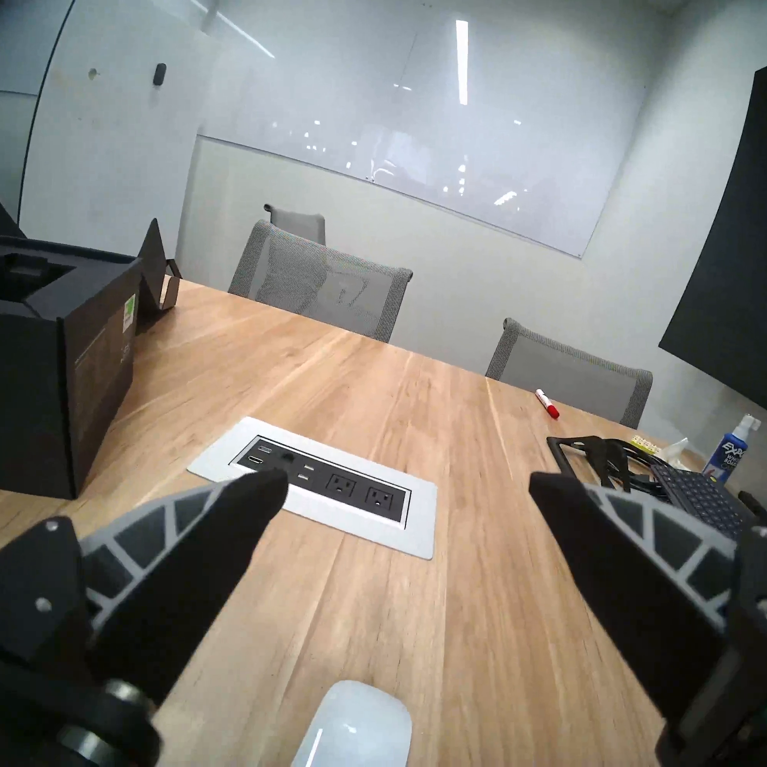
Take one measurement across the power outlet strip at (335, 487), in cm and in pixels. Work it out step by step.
True size ~ 24.8 cm
Edges: (213, 443), (434, 524)
Apparent size = sqrt((434 - 213)**2 + (524 - 443)**2) = 235 px
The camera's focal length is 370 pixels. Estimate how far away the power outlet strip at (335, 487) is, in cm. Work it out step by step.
Depth = focal length * true size / apparent size = 370 * 24.8 / 235 = 39.0 cm
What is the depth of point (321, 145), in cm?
235.4
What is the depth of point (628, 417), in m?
0.98
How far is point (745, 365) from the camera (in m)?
0.72
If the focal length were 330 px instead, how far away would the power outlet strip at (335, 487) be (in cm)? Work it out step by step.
Depth = focal length * true size / apparent size = 330 * 24.8 / 235 = 34.8 cm
